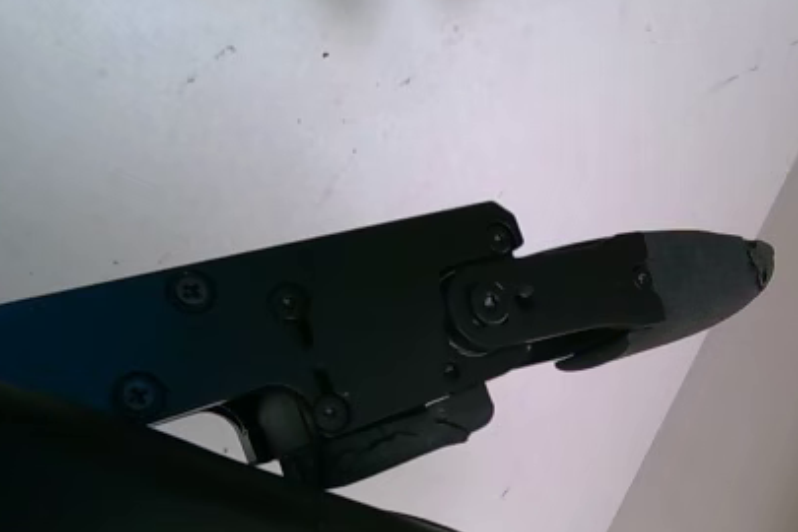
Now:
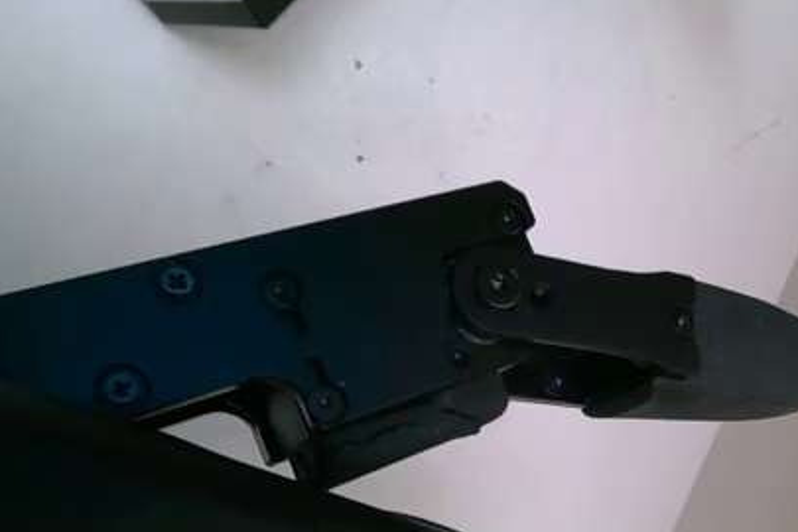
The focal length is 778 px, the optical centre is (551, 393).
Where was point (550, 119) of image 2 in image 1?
[524, 34]
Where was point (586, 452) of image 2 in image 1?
[549, 384]
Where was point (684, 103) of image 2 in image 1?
[662, 38]
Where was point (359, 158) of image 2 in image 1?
[325, 48]
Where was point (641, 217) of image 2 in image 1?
[613, 150]
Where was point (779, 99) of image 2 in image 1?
[759, 47]
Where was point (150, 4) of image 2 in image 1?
out of view
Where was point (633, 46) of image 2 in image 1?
out of view
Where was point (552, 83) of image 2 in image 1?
out of view
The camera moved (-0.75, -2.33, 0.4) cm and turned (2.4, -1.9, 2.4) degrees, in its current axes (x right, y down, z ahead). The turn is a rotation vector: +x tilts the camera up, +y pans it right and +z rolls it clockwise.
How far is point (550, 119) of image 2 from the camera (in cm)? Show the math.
Same point in image 1: (524, 34)
Lens distortion: small
Corrected for the turn = (524, 34) rotated by (-2.4, 1.9, -2.4) degrees = (536, 74)
Shift in y = 74 - 119 = -45 px
Pixels from centre = 74 - 393 = -319 px
Depth = (focal length * move down - pixels from centre * move ahead) / shift = (778 * (-2.33) - (-319) * 0.4) / (-45) = (-1812.74 - (-127.6)) / (-45) = -1685.14 / (-45) = 37.4 cm
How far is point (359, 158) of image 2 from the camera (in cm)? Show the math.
Same point in image 1: (325, 48)
Lens distortion: small
Corrected for the turn = (325, 48) rotated by (-2.4, 1.9, -2.4) degrees = (343, 98)
Shift in y = 98 - 158 = -60 px
Pixels from centre = 98 - 393 = -295 px
Depth = (focal length * move down - pixels from centre * move ahead) / shift = (778 * (-2.33) - (-295) * 0.4) / (-60) = (-1812.74 - (-118)) / (-60) = -1694.74 / (-60) = 28.2 cm
